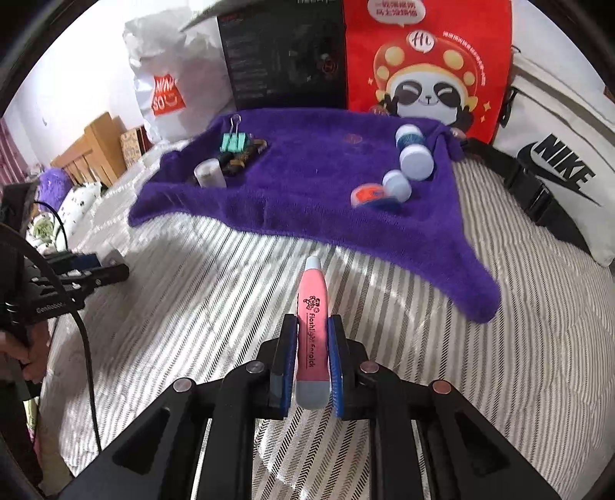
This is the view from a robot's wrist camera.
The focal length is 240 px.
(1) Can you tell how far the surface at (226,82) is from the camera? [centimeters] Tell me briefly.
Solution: Maybe 32.1 cm.
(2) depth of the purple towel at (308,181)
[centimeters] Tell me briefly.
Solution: Depth: 23.5 cm.
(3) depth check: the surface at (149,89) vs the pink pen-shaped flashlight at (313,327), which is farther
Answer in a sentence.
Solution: That's the surface at (149,89).
